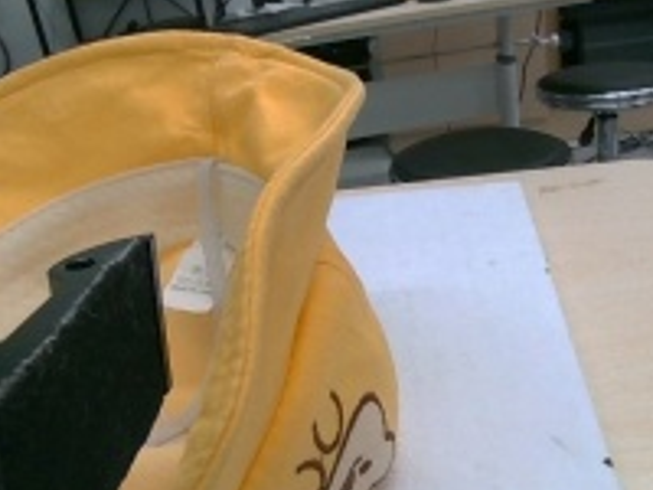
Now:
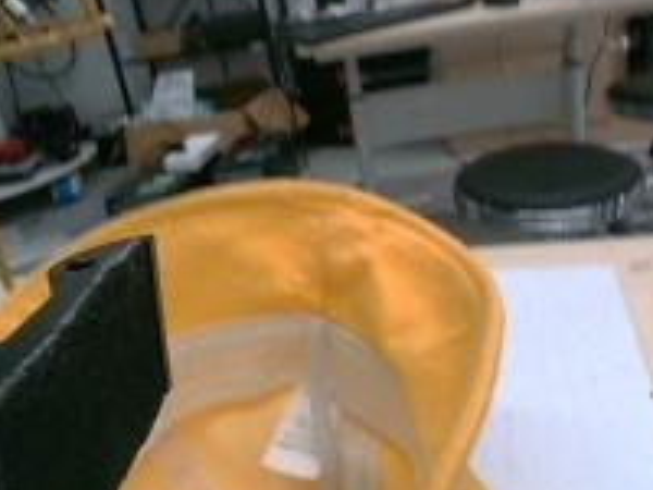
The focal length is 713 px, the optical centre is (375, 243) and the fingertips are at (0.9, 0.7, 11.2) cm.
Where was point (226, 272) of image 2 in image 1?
[119, 122]
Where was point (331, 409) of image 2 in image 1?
[224, 257]
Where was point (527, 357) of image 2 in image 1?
[433, 249]
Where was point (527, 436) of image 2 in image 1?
[426, 305]
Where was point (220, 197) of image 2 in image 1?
[112, 47]
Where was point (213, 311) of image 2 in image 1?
[109, 165]
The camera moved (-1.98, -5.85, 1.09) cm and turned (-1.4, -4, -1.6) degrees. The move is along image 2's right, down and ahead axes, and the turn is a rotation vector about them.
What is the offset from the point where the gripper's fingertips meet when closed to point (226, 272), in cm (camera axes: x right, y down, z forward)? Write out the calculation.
Match in image 1: (119, 122)
Lens distortion: small
With the camera's turn undone = (119, 122) rotated by (1.4, 4, 1.6) degrees = (177, 101)
Disparity in y = 101 - 272 = -171 px
Pixels from centre = 101 - 243 = -142 px
Depth = (focal length * move down - pixels from centre * move ahead) / disparity = (713 * (-5.85) - (-142) * 1.09) / (-171) = (-4171.05 - (-154.78)) / (-171) = -4016.27 / (-171) = 23.5 cm
Right of the camera = (x - centre x) * depth / focal length = (226 - 375) * 23.5 / 713 = -4.9 cm
Down from the camera = (y - centre y) * depth / focal length = (272 - 243) * 23.5 / 713 = 1.0 cm
From the fingertips = (right, down, depth) - fingertips = (-4.9, 1.0, 23.5) - (0.9, 0.7, 11.2) = (-5.8, 0.3, 12.3) cm
Between the fingers? no
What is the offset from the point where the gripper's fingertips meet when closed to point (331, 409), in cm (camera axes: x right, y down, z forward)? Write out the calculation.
Match in image 1: (224, 257)
Lens distortion: small
With the camera's turn undone = (224, 257) rotated by (1.4, 4, 1.6) degrees = (275, 236)
Disparity in y = 236 - 409 = -173 px
Pixels from centre = 236 - 243 = -7 px
Depth = (focal length * move down - pixels from centre * move ahead) / disparity = (713 * (-5.85) - (-7) * 1.09) / (-173) = (-4171.05 - (-7.63)) / (-173) = -4163.42 / (-173) = 24.1 cm
Right of the camera = (x - centre x) * depth / focal length = (331 - 375) * 24.1 / 713 = -1.5 cm
Down from the camera = (y - centre y) * depth / focal length = (409 - 243) * 24.1 / 713 = 5.6 cm
From the fingertips = (right, down, depth) - fingertips = (-1.5, 5.6, 24.1) - (0.9, 0.7, 11.2) = (-2.4, 4.9, 12.9) cm
Between the fingers? no
